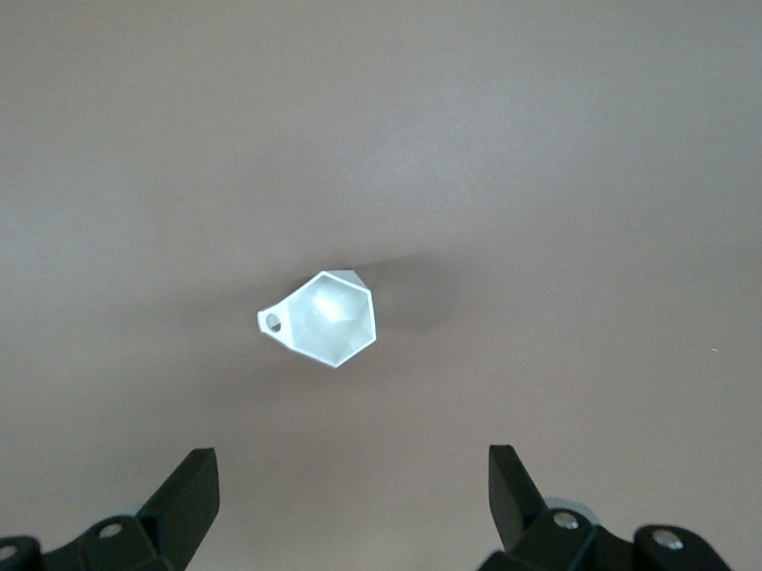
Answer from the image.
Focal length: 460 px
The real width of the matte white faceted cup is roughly 96 mm.
